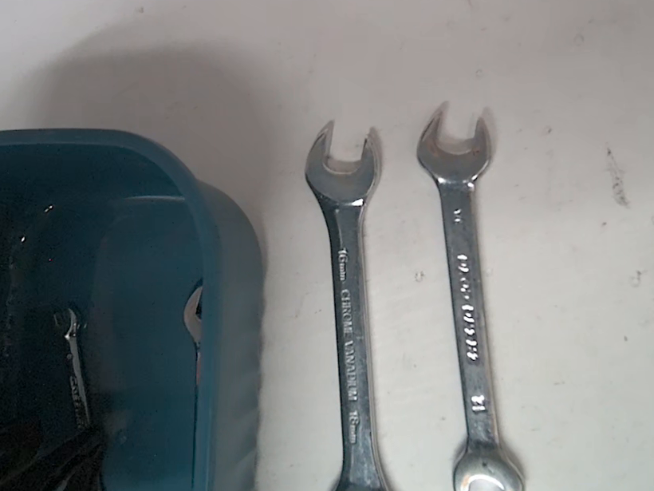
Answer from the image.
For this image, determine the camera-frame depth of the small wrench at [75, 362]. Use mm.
268 millimetres.
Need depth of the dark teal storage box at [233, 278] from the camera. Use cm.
19.6 centimetres.
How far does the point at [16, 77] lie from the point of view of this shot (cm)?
29.6 centimetres.
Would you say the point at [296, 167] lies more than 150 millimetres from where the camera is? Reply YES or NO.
YES.
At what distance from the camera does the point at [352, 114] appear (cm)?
23.7 centimetres.
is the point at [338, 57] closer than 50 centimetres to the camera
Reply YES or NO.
YES.
